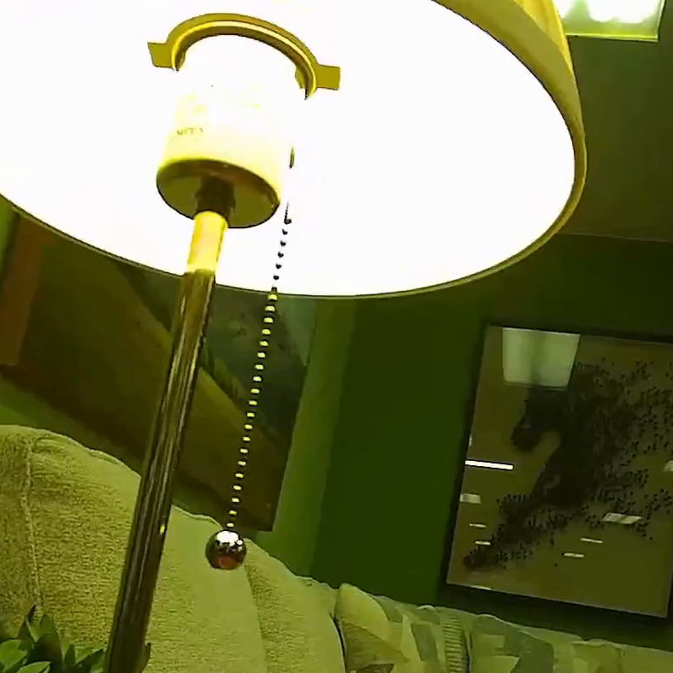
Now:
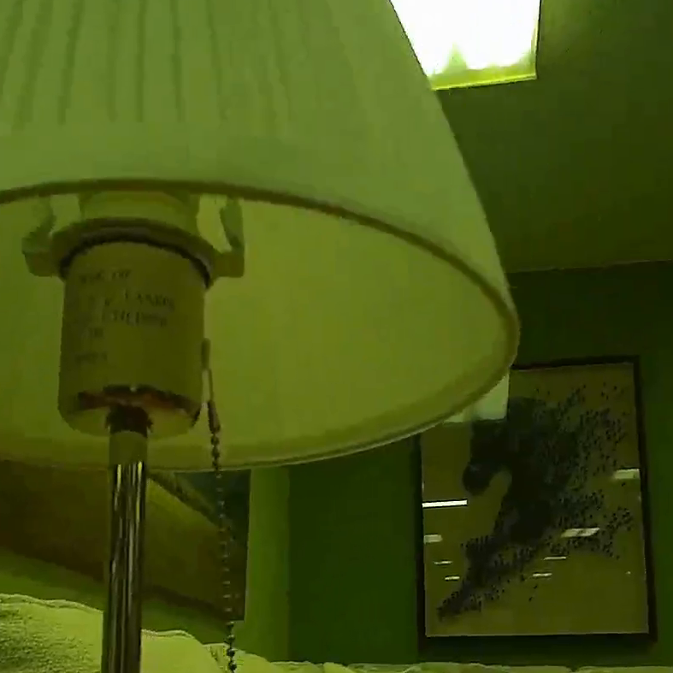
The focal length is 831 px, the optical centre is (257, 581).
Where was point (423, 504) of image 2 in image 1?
[468, 460]
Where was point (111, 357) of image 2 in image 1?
[210, 131]
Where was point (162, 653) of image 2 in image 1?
[189, 530]
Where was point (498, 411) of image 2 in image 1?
[561, 378]
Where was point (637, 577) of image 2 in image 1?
[666, 562]
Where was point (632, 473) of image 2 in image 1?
out of view
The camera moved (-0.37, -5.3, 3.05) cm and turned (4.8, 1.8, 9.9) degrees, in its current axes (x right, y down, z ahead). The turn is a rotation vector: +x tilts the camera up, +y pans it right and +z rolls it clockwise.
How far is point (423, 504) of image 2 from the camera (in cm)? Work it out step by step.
In image 1: (468, 460)
Lens distortion: small
With the camera's turn undone = (468, 460) rotated by (-4.8, -1.8, -9.9) degrees = (421, 499)
Parallax in y = 499 - 504 = -5 px, too small to triangulate
Depth ≈ 294.2 cm
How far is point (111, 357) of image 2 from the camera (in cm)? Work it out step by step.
In image 1: (210, 131)
Lens distortion: too large to triangulate
Depth ≈ 24.2 cm
